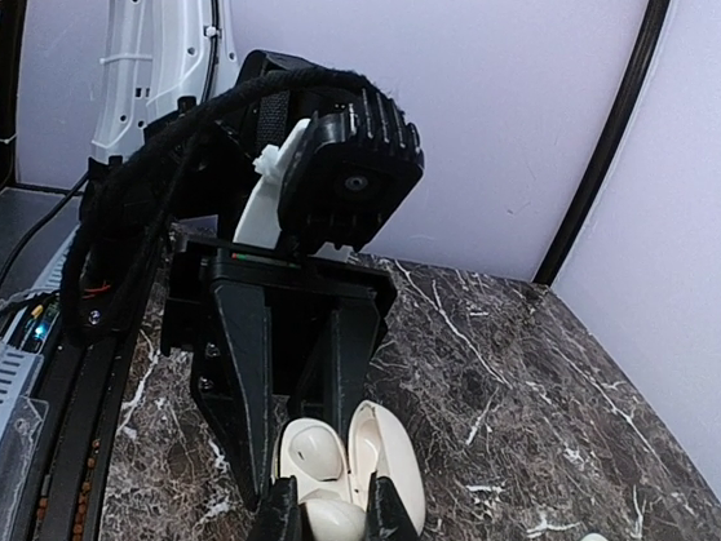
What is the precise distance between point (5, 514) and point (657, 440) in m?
0.717

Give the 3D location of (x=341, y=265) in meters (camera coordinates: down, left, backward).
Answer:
(-0.002, 0.008, -0.198)

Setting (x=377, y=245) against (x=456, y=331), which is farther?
(x=377, y=245)

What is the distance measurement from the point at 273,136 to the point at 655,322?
69.3 cm

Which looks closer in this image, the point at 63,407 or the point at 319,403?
the point at 319,403

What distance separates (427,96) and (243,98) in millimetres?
595

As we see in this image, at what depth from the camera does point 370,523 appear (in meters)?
0.074

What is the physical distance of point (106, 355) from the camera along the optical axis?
13.88 inches

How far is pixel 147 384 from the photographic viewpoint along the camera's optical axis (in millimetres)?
345

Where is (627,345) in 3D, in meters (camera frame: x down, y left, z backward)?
(0.128, -0.467, -0.672)

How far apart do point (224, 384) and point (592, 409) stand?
0.527m

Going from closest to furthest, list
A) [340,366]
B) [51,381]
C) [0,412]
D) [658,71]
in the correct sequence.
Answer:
1. [340,366]
2. [0,412]
3. [51,381]
4. [658,71]

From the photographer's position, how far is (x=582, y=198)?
802 millimetres

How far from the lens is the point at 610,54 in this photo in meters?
0.675

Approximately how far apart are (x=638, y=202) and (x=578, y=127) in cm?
18.0

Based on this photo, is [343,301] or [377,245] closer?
[343,301]

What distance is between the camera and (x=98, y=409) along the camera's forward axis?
0.302m

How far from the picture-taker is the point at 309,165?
0.128m

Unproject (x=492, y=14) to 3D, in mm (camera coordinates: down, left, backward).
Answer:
(-401, -215, -600)

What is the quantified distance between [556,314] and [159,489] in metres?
0.685

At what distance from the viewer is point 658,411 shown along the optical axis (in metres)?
0.583

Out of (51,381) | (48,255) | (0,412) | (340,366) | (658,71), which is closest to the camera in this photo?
(340,366)

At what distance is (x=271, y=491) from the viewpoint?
3.27 inches
